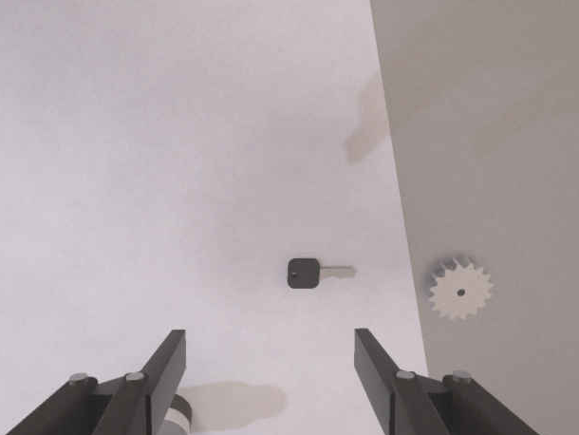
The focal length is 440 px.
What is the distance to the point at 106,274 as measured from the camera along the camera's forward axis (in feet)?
0.99

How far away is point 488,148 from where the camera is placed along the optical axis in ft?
0.97

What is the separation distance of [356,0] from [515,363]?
305 mm

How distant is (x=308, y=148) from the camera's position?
0.921 ft

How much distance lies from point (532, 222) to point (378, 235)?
0.365 ft

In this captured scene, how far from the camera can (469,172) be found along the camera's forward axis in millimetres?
301

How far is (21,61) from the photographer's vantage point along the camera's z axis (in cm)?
24.3

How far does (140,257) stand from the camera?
29.8cm

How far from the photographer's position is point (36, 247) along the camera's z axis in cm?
28.7

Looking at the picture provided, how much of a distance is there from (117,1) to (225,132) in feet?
0.30

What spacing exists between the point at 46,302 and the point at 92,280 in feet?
0.12

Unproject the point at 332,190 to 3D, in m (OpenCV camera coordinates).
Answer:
(0.028, -0.018, 0.294)

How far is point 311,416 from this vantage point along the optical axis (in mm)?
369

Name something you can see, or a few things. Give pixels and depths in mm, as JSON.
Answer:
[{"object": "gear", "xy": [457, 288], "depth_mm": 324}, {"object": "key", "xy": [313, 273], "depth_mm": 312}]

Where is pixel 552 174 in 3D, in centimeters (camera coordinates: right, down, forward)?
(17.8, -2.9, 30.8)
